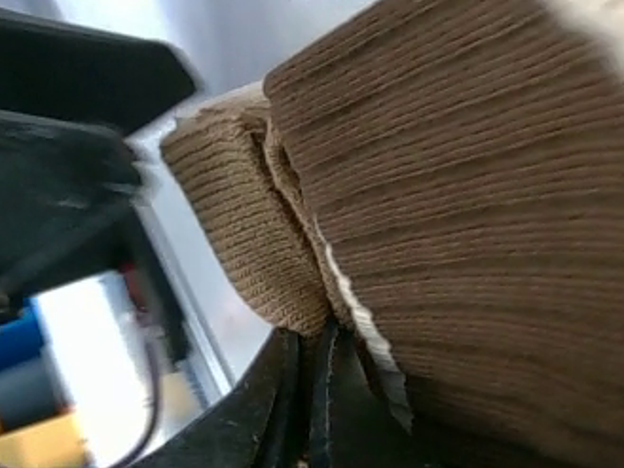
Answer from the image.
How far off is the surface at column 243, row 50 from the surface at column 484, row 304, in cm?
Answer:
9.7 cm
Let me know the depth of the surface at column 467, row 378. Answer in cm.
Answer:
10.2 cm
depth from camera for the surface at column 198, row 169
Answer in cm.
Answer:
13.7 cm
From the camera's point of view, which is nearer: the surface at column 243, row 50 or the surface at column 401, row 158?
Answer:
The surface at column 401, row 158
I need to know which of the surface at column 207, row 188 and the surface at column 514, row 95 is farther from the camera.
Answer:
The surface at column 207, row 188
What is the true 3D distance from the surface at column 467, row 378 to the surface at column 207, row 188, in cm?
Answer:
6.1 cm
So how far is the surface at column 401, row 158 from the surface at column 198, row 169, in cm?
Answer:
5.1 cm
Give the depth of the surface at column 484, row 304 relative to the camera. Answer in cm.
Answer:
9.3 cm
